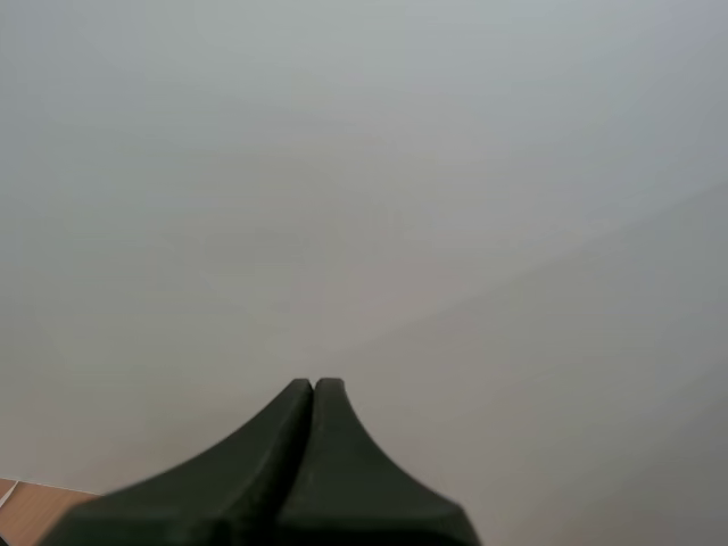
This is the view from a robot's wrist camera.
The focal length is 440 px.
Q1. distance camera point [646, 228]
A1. 33.2 cm

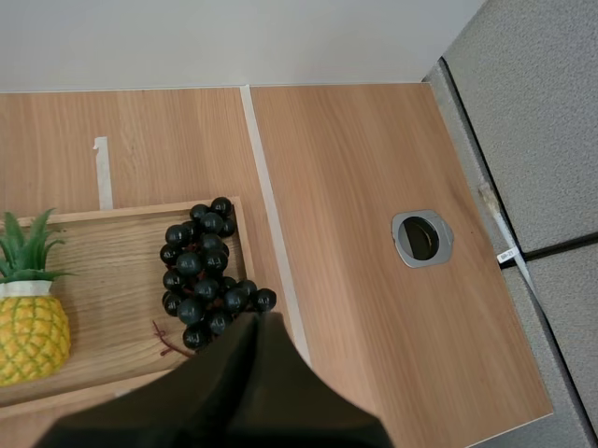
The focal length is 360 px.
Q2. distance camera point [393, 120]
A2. 49.0 cm

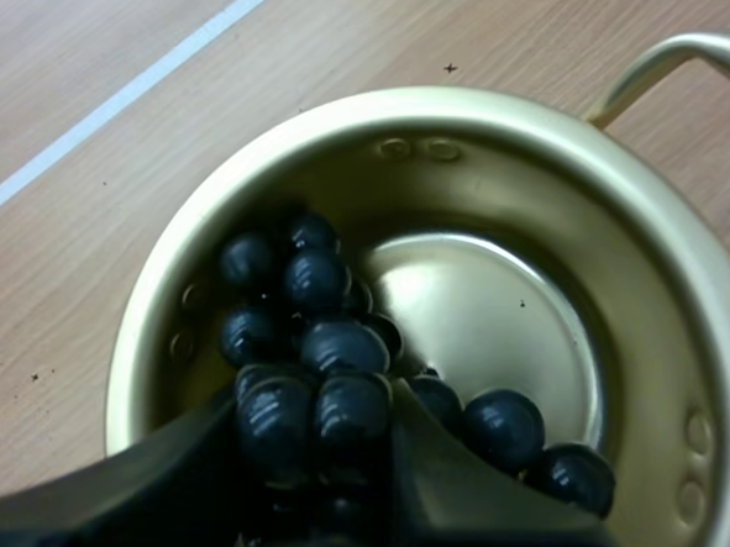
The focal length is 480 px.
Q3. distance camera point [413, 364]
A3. 18.3 cm

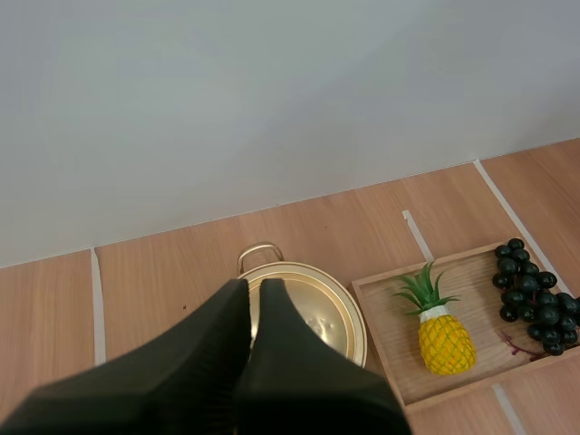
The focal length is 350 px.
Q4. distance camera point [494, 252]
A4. 51.0 cm

